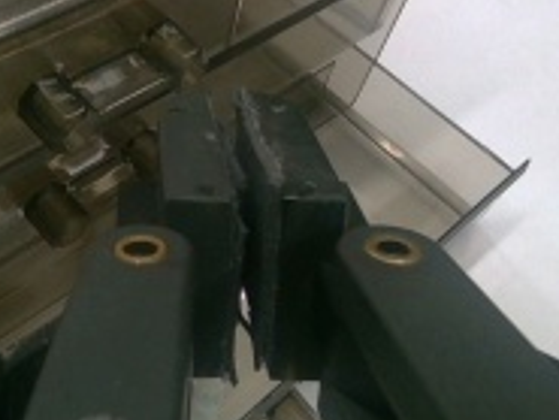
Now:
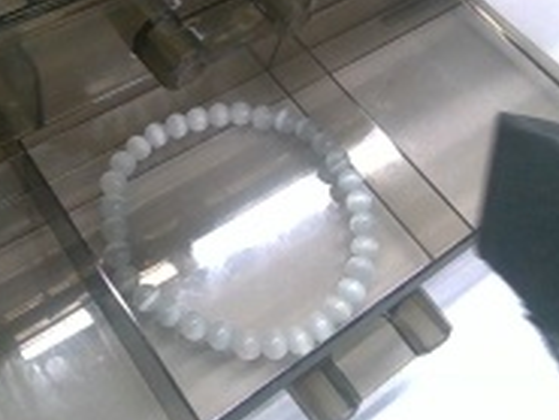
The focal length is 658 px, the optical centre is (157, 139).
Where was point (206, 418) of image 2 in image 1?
out of view
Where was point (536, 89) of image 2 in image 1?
[403, 186]
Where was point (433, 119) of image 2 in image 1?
hidden
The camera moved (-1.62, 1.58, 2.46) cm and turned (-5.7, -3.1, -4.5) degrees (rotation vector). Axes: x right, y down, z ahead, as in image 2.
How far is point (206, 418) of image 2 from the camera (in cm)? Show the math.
In image 1: out of view, so can't triangulate
Depth by eye ≈ 12.9 cm
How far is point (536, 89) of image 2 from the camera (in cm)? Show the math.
In image 1: (403, 186)
Lens distortion: small
With the camera's turn undone = (403, 186) rotated by (5.7, 3.1, 4.5) degrees = (441, 142)
Disparity in x = 441 − 536 = -95 px
Pixels from centre = 441 − 157 = 284 px
Depth = (focal length × move right − pixels from centre × move ahead) ÷ disparity = (658 × (-1.62) − 284 × 2.46) ÷ (-95) = (-1065.96 − 698.64) ÷ (-95) = -1764.6 ÷ (-95) = 18.6 cm
